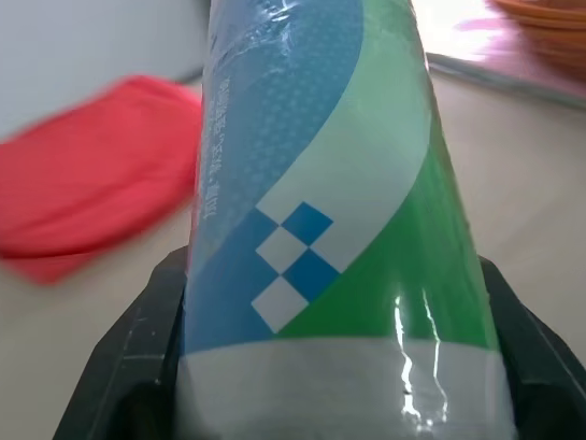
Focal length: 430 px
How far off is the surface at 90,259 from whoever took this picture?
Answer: I'd estimate 32.3 cm.
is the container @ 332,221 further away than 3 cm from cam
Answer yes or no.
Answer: Yes
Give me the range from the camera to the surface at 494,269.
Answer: Depth: 7.8 cm.
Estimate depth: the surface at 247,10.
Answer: The camera is 8.3 cm from the surface at 247,10.
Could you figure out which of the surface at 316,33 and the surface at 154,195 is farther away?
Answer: The surface at 154,195 is further away.
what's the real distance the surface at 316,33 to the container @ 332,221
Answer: It comes to 3.7 cm.
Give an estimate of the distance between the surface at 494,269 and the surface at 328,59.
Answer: Roughly 4.7 cm in a straight line.
